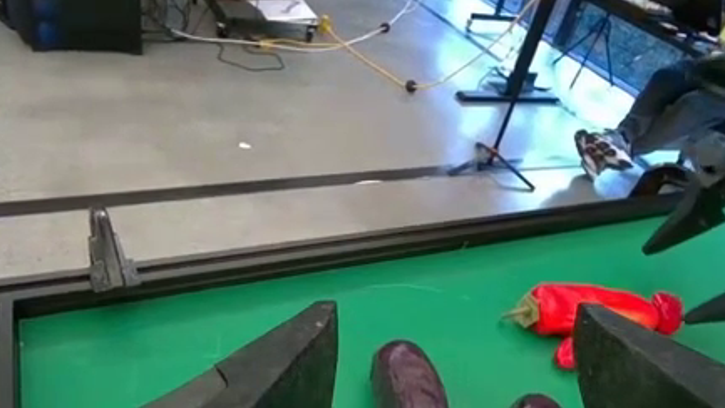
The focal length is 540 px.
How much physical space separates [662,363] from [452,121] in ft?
8.060

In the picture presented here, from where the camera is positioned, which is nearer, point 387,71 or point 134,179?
point 134,179

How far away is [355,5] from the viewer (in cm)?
346.4

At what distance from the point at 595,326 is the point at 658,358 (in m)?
0.015

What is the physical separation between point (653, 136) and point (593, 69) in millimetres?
1294

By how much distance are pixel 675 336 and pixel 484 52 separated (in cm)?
300.7

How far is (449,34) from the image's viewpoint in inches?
135.90

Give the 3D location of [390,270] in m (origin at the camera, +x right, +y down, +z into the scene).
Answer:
(0.023, 0.052, 0.427)

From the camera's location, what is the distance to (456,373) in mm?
353

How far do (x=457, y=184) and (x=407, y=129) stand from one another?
0.403 meters

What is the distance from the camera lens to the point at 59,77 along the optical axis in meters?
2.171

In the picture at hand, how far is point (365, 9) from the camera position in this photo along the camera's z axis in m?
3.444

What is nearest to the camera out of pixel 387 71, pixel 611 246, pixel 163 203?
pixel 611 246

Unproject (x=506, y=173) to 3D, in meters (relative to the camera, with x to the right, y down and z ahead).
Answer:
(0.589, -0.125, 2.196)

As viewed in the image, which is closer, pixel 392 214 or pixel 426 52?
pixel 392 214

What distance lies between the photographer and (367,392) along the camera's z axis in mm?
329

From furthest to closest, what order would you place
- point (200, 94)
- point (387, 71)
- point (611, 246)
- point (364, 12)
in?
point (364, 12)
point (387, 71)
point (200, 94)
point (611, 246)

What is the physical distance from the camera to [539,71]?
3206 millimetres

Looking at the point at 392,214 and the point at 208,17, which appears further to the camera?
the point at 208,17

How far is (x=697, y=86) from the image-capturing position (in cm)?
214.1

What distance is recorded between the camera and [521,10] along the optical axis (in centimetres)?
327.8

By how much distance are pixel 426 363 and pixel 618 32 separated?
10.993 ft

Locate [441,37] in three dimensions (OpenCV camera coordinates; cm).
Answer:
(48.9, -102.3, 338.5)
